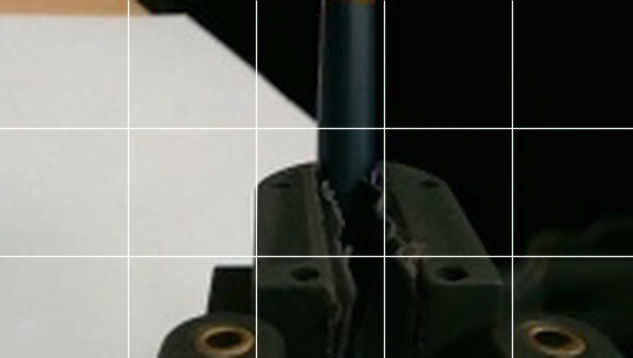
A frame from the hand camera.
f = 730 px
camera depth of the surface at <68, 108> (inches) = 16.5
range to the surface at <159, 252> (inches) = 14.2
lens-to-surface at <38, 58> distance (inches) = 17.6
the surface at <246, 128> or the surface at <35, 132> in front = surface at <35, 132>
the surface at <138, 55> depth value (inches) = 20.5
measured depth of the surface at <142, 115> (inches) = 18.0
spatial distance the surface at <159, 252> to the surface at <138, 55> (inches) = 8.3
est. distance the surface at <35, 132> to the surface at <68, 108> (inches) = 1.5
